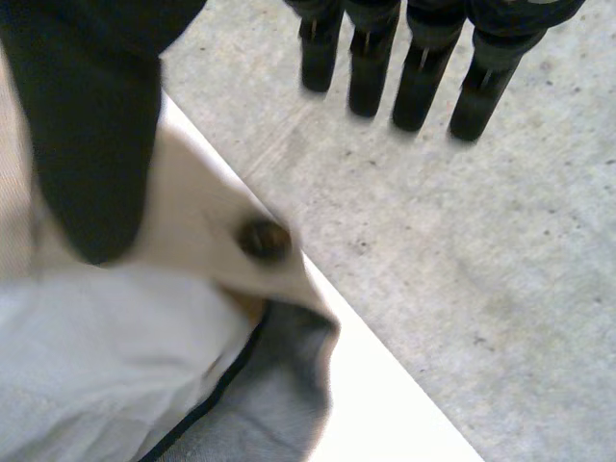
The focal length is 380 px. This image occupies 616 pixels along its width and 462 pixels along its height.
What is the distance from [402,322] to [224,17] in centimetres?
55.7

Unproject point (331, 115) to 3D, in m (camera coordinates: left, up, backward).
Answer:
(-0.040, 0.168, -0.564)

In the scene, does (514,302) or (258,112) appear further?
(258,112)

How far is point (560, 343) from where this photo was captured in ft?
1.556

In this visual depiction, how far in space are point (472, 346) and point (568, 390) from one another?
0.121 meters

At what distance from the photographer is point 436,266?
20.52 inches

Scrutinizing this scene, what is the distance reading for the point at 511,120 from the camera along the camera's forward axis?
485mm

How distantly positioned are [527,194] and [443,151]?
0.120 m

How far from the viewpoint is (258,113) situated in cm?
60.4

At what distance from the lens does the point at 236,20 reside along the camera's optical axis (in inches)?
24.07

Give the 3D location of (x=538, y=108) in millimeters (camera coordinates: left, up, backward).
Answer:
(-295, 151, -474)

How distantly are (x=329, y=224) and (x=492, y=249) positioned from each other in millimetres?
225

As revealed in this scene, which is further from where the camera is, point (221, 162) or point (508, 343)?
point (221, 162)

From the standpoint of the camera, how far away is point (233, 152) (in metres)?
0.620

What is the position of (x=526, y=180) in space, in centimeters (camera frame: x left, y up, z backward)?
(-28.4, 6.1, -48.1)

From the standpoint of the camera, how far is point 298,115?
58.1 centimetres

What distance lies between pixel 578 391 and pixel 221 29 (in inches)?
28.80

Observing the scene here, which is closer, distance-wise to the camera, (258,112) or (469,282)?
(469,282)

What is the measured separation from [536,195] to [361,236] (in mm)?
231

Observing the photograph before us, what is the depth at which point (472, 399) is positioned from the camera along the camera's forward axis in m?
0.511

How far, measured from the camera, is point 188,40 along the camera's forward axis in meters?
0.643
